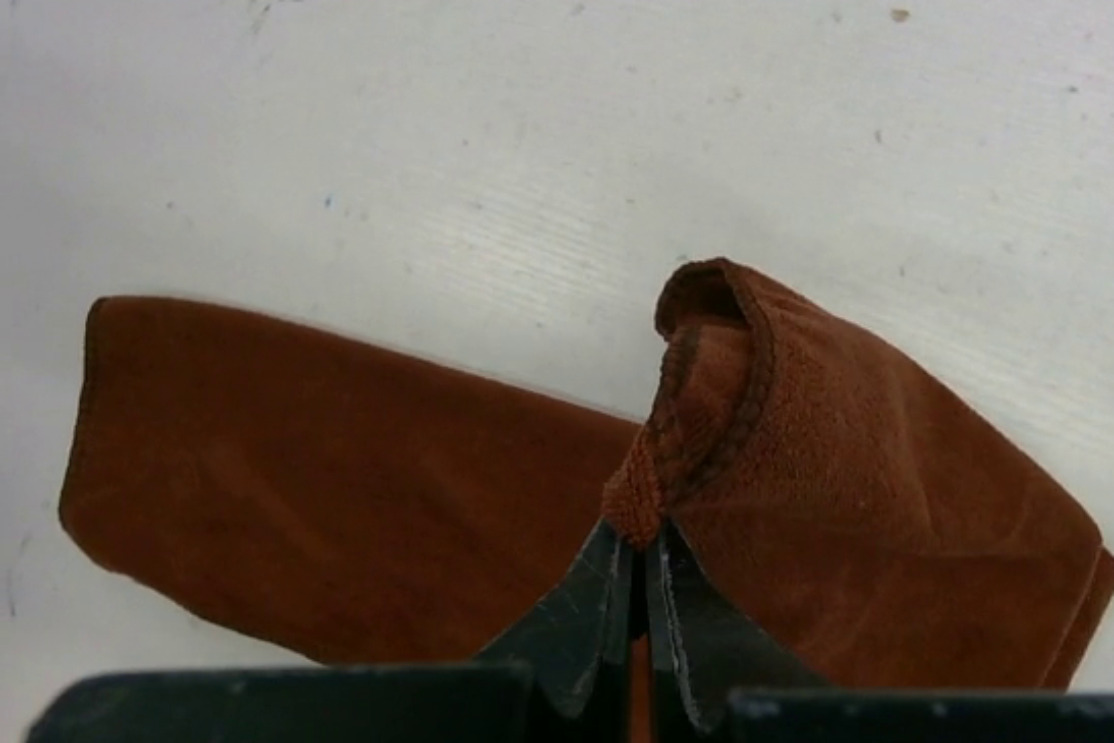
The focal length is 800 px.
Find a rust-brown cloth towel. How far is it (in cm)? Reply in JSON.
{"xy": [349, 501], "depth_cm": 34.5}
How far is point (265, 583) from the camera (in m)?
0.351
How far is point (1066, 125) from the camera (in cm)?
30.1
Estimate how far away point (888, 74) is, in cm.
31.0
